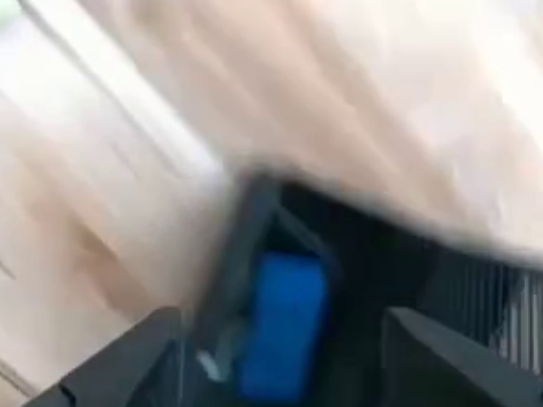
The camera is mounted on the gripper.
[request] What distance is pixel x=415, y=279 from the camera at (meters)?
[reply] 0.195 m
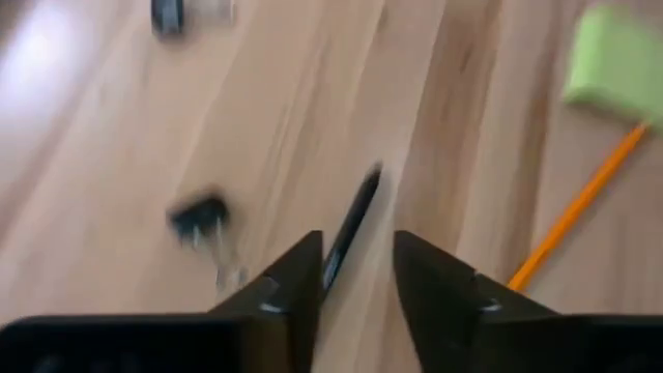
[request] What distance is the dark pen at pixel x=349, y=222 from the camera at (meters)?
[reply] 0.205 m
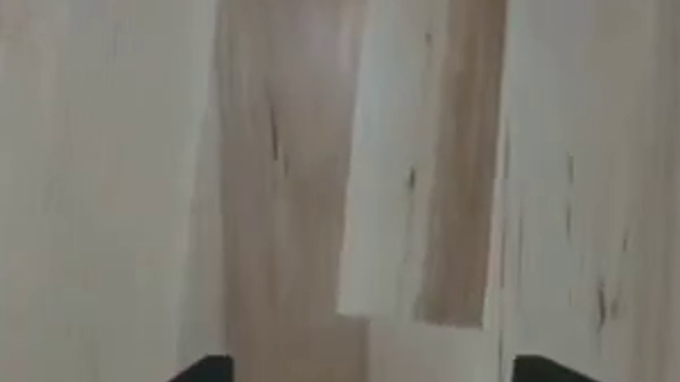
[request] What distance is pixel x=14, y=179 from the camera at (meters)?
[reply] 0.204 m
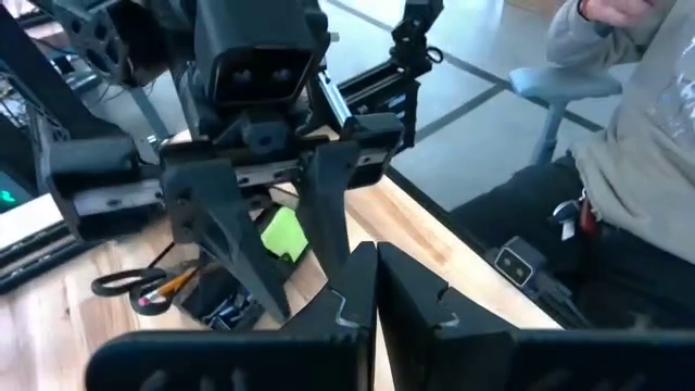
[request] What distance is the orange pencil at pixel x=175, y=285 from the camera at (meters)?
[reply] 0.366 m
